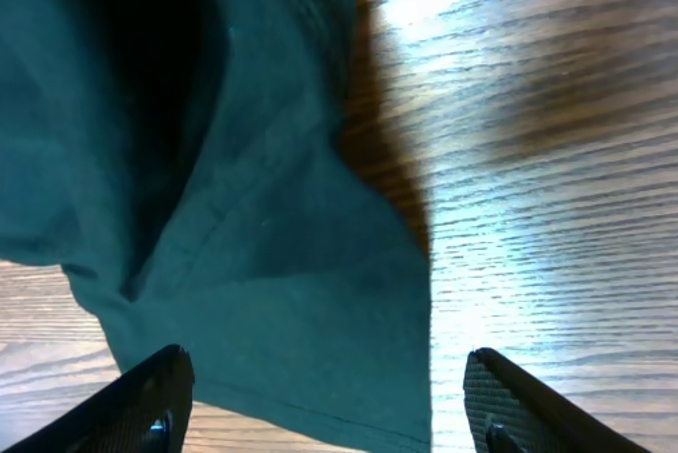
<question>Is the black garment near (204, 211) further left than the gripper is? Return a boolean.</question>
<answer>True</answer>
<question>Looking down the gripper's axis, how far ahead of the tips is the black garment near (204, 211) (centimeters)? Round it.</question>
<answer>~7cm</answer>
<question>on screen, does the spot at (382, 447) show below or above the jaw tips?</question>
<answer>Below</answer>
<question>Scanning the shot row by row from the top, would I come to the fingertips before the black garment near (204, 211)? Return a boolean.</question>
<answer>False</answer>
